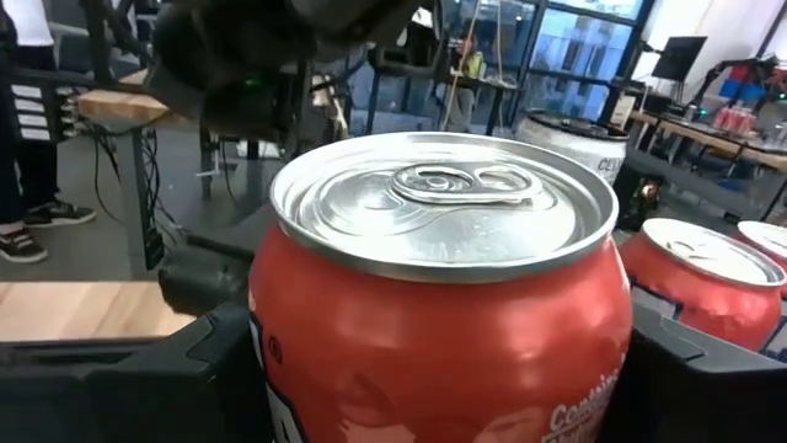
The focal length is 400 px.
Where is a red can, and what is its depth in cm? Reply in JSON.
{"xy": [438, 307], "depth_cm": 5.9}
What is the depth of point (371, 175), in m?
0.084
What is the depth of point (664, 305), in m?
0.165
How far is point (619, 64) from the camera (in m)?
4.345
